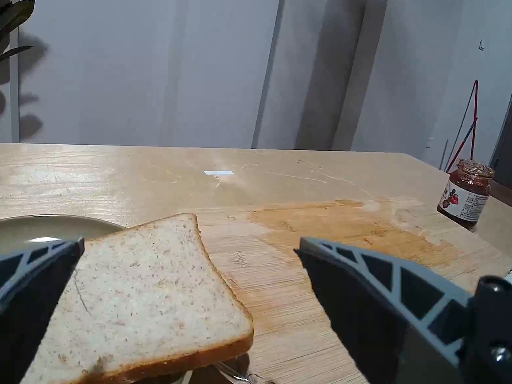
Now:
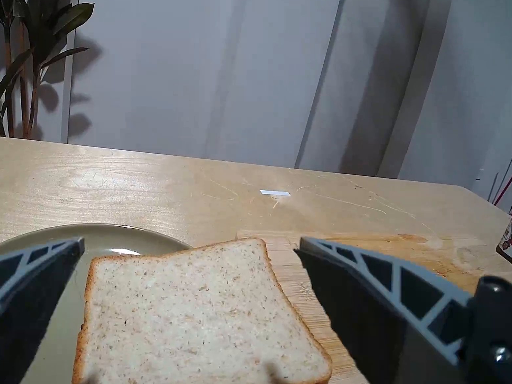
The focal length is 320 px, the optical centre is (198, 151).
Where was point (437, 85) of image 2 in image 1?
[381, 61]
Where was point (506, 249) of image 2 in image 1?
[446, 208]
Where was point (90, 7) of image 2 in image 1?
[31, 3]
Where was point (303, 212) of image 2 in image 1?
[244, 189]
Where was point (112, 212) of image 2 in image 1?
[52, 205]
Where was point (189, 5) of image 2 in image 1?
out of view
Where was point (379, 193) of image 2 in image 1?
[321, 165]
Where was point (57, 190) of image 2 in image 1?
out of view
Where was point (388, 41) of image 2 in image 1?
[332, 22]
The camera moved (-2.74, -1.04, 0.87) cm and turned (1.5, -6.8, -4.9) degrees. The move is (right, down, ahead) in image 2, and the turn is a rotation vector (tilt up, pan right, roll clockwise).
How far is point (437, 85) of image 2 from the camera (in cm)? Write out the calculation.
Same point in image 1: (381, 61)
Lens distortion: too large to triangulate
Depth by eye ≈ 185.8 cm
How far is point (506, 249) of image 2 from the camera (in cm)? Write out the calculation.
Same point in image 1: (446, 208)
Lens distortion: too large to triangulate
Depth by eye ≈ 34.3 cm
